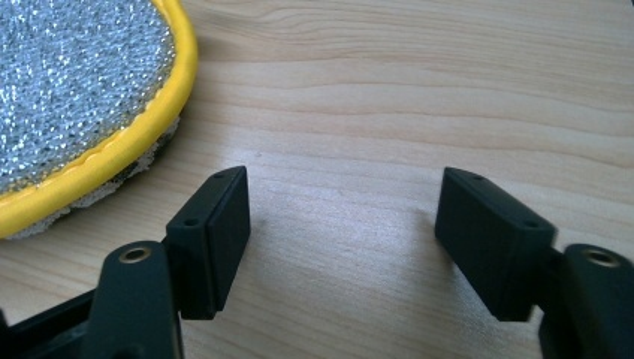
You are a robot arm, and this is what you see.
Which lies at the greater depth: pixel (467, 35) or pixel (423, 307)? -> Pixel (467, 35).
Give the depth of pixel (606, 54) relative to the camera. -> About 15.0 centimetres.
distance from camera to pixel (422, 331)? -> About 9.5 centimetres.
